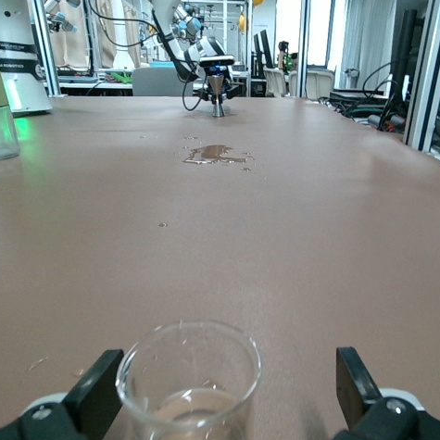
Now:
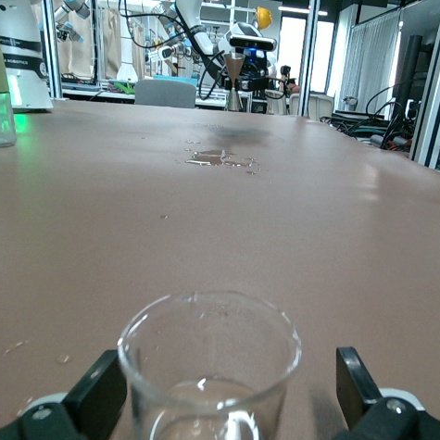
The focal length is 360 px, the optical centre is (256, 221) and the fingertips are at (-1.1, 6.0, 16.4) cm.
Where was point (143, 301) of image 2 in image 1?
[144, 314]
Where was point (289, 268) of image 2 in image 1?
[281, 270]
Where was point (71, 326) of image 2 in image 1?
[83, 341]
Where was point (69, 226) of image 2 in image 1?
[76, 241]
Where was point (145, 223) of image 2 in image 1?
[145, 233]
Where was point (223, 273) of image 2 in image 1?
[217, 281]
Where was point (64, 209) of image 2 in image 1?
[70, 223]
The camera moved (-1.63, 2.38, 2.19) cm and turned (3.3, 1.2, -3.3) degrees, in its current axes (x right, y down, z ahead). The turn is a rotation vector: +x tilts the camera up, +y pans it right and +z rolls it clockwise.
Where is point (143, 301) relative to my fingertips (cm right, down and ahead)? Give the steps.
In image 1: (144, 314)
Lens distortion: small
With the camera's turn undone = (144, 314) rotated by (-3.3, -1.2, 3.3) degrees = (128, 330)
Disparity in y = 330 - 301 = 29 px
Pixels from centre = 330 - 221 = 109 px
Depth = (focal length * move down - pixels from centre * move ahead) / disparity = (360 * 2.38 - 109 * 2.19) / 29 = (856.8 - 238.71) / 29 = 618.09 / 29 = 21.3 cm
Right of the camera = (x - centre x) * depth / focal length = (143 - 256) * 21.3 / 360 = -6.7 cm
Down from the camera = (y - centre y) * depth / focal length = (301 - 221) * 21.3 / 360 = 4.7 cm
From the fingertips = (right, down, depth) - fingertips = (-6.7, 4.7, 21.3) - (-1.1, 6.0, 16.4) = (-5.6, -1.3, 4.9) cm
Between the fingers? no
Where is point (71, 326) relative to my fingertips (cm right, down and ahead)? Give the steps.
In image 1: (83, 341)
Lens distortion: small
With the camera's turn undone = (83, 341) rotated by (-3.3, -1.2, 3.3) degrees = (62, 355)
Disparity in y = 355 - 326 = 29 px
Pixels from centre = 355 - 221 = 134 px
Depth = (focal length * move down - pixels from centre * move ahead) / disparity = (360 * 2.38 - 134 * 2.19) / 29 = (856.8 - 293.46) / 29 = 563.34 / 29 = 19.4 cm
Right of the camera = (x - centre x) * depth / focal length = (71 - 256) * 19.4 / 360 = -10.0 cm
Down from the camera = (y - centre y) * depth / focal length = (326 - 221) * 19.4 / 360 = 5.7 cm
From the fingertips = (right, down, depth) - fingertips = (-10.0, 5.7, 19.4) - (-1.1, 6.0, 16.4) = (-8.9, -0.3, 3.0) cm
Between the fingers? no
